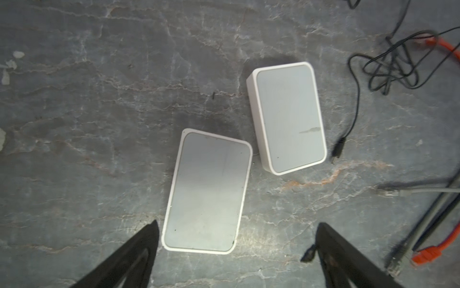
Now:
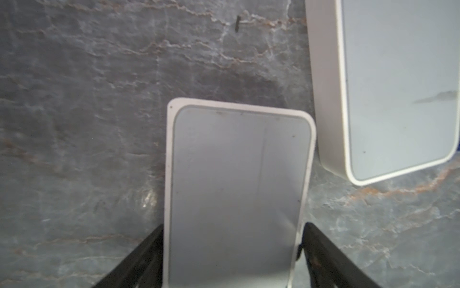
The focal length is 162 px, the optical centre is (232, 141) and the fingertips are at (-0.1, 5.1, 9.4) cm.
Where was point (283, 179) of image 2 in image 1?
[235, 175]
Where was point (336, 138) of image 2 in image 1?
[264, 151]
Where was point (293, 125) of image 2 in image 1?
[241, 147]
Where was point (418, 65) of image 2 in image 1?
[298, 116]
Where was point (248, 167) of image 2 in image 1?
[218, 165]
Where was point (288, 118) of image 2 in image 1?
[238, 143]
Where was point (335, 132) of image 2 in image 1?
[263, 148]
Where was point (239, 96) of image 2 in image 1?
[215, 130]
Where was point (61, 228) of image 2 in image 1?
[109, 209]
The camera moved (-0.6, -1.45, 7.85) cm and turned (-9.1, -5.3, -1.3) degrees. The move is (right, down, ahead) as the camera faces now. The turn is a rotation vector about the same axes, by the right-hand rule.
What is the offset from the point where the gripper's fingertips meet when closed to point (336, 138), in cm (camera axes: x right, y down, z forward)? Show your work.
Match in image 1: (264, 151)
Lens distortion: small
Without the rotation = (264, 151) rotated by (9.1, 5.3, 1.3) degrees = (280, 126)
Parallax in x = 280 - 336 = -56 px
Pixels from centre = 280 - 232 = 48 px
Depth = (focal length · move right - pixels from centre · move ahead) / parallax = (162 · (-0.6) - 48 · 7.85) / (-56) = (-97.2 - 376.8) / (-56) = -474 / (-56) = 8.5 cm
Right of the camera = (x - centre x) · depth / focal length = (336 - 232) · 8.5 / 162 = 5.5 cm
Down from the camera = (y - centre y) · depth / focal length = (138 - 141) · 8.5 / 162 = -0.2 cm
From the fingertips = (right, down, depth) - fingertips = (5.5, -0.2, 8.5) - (-0.1, 5.1, 9.4) = (5.6, -5.3, -0.9) cm
Between the fingers? no
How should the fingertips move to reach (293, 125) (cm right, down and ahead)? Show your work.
Match in image 1: (241, 147)
Lens distortion: small
Without the rotation = (241, 147) rotated by (9.1, 5.3, 1.3) degrees = (256, 121)
Parallax in x = 256 - 293 = -37 px
Pixels from centre = 256 - 232 = 24 px
Depth = (focal length · move right - pixels from centre · move ahead) / parallax = (162 · (-0.6) - 24 · 7.85) / (-37) = (-97.2 - 188.4) / (-37) = -285.6 / (-37) = 7.7 cm
Right of the camera = (x - centre x) · depth / focal length = (293 - 232) · 7.7 / 162 = 2.9 cm
Down from the camera = (y - centre y) · depth / focal length = (125 - 141) · 7.7 / 162 = -0.8 cm
From the fingertips = (right, down, depth) - fingertips = (2.9, -0.8, 7.7) - (-0.1, 5.1, 9.4) = (3.0, -5.9, -1.7) cm
Between the fingers? no
